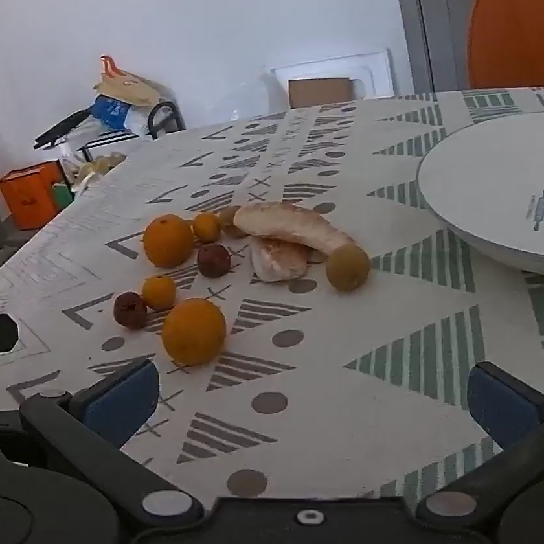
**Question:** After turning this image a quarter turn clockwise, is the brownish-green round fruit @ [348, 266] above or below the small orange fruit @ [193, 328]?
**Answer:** Below.

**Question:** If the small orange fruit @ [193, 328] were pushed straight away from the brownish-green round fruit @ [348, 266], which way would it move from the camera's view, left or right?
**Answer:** Left.

